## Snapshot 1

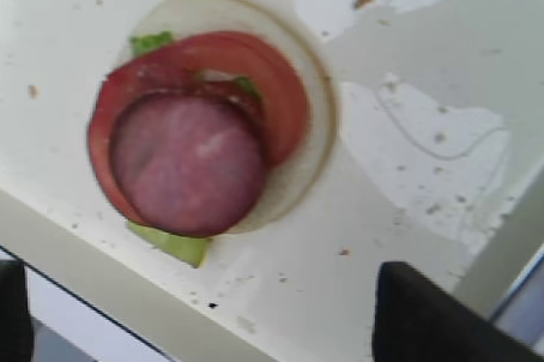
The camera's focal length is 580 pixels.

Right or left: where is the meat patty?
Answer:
Left
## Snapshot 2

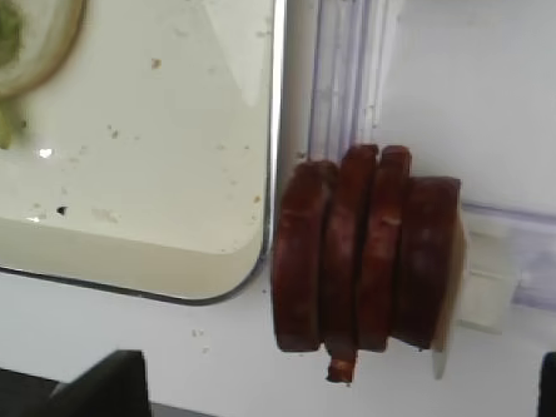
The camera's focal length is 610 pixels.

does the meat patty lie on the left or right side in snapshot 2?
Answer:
Right
